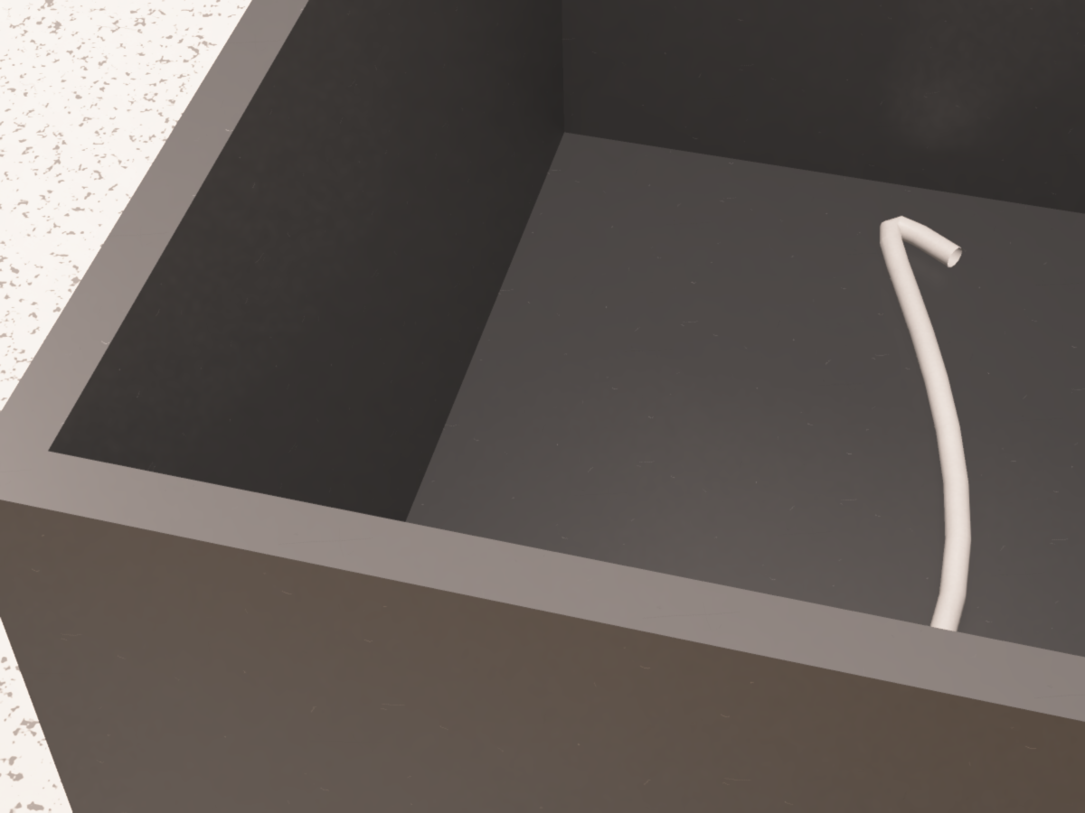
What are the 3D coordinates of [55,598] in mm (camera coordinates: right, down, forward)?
(-72, 28, 297)

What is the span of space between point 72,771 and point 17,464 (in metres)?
0.07

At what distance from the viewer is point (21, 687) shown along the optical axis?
0.47 meters

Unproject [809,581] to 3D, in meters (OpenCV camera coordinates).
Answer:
(0.064, 0.042, 0.478)

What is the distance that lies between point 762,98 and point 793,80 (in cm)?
1.1

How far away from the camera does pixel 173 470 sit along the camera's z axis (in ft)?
1.10

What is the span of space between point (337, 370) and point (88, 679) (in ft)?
0.39

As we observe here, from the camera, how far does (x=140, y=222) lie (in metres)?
0.32

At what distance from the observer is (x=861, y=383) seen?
1.711 feet

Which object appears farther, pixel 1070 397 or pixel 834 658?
pixel 1070 397

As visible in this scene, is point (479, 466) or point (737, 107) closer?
point (479, 466)

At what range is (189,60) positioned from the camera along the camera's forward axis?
0.62m

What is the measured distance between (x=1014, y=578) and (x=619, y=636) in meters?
0.23

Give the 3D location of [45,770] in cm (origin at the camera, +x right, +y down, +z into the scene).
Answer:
(-11.1, 8.2, 45.1)

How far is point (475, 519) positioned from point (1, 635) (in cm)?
11.6

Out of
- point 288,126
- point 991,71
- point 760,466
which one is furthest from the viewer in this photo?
point 991,71

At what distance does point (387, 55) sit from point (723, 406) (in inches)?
5.90

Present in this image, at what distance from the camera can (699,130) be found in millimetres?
579

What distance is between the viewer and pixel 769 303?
542mm

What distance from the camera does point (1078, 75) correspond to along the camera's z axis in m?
0.53

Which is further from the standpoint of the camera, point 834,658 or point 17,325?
point 17,325

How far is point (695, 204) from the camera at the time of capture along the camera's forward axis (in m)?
0.57

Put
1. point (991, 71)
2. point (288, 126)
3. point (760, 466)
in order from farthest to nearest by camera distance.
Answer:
point (991, 71) → point (760, 466) → point (288, 126)
